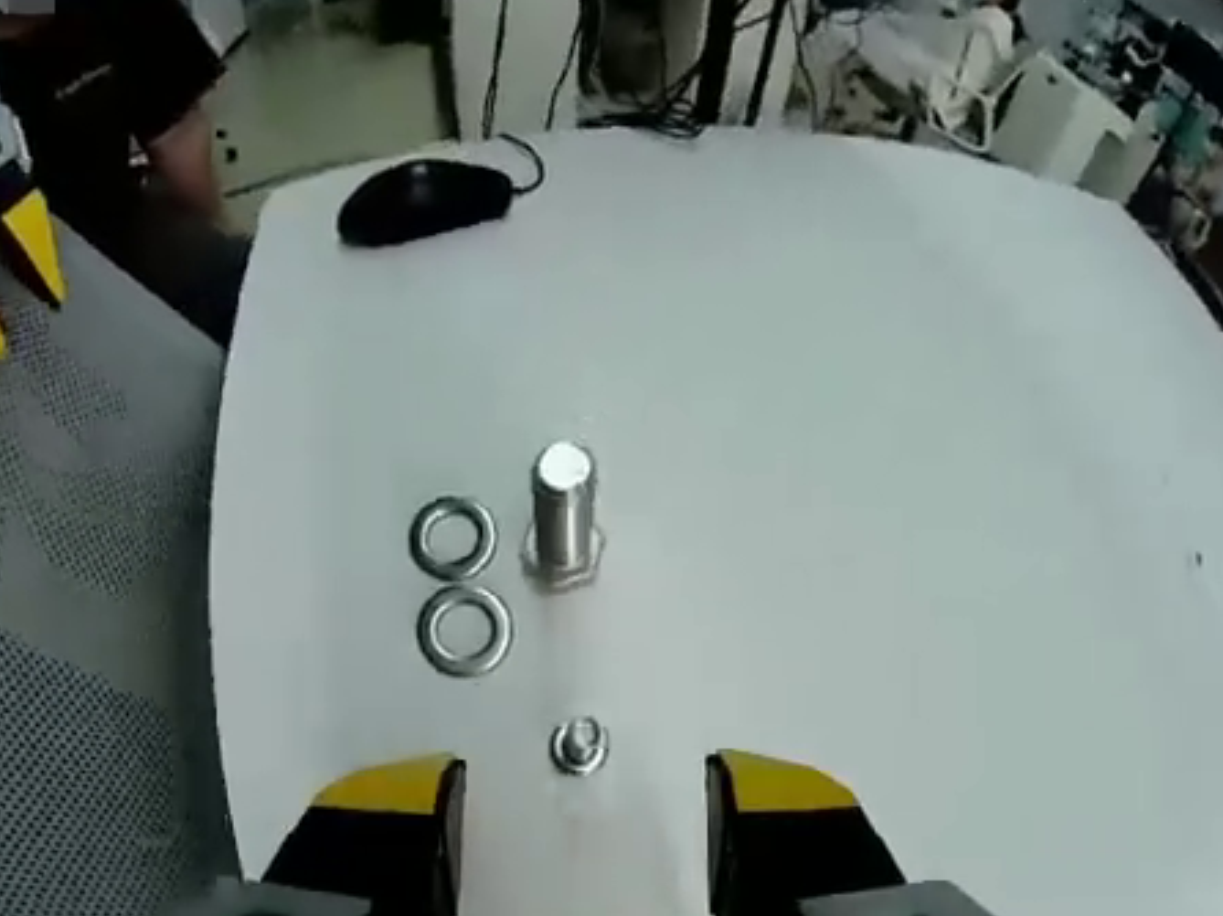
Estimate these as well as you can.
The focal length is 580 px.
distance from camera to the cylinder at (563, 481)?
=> About 16.7 centimeters.
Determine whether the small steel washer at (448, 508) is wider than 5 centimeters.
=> no
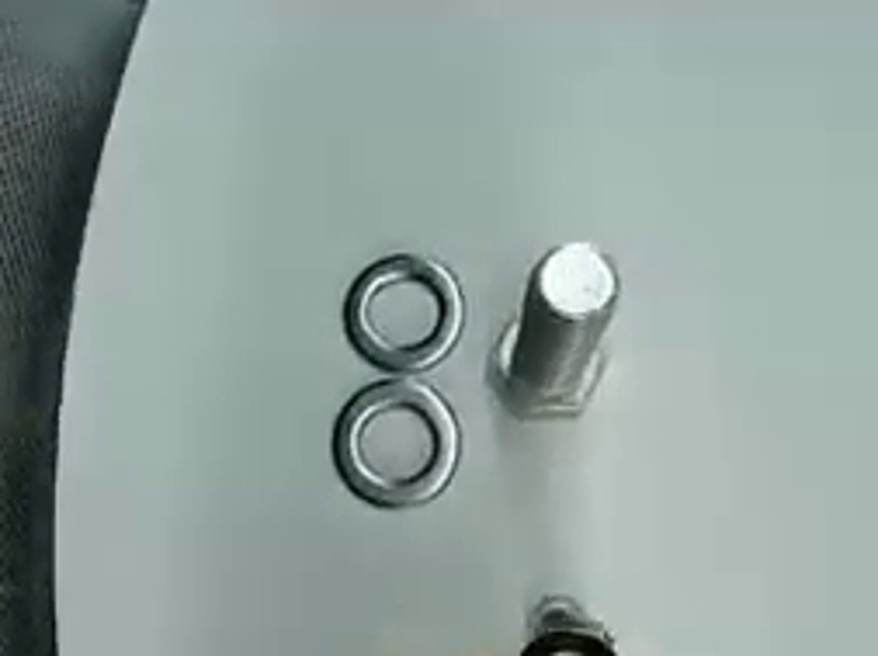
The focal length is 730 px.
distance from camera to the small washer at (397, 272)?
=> About 21.8 centimeters.
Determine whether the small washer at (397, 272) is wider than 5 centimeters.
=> no
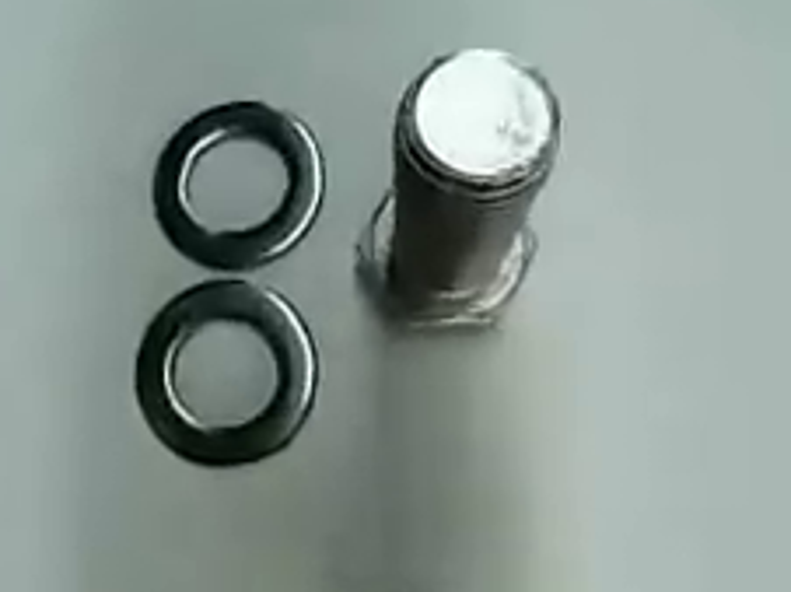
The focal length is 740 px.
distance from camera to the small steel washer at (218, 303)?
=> About 14.2 centimeters.
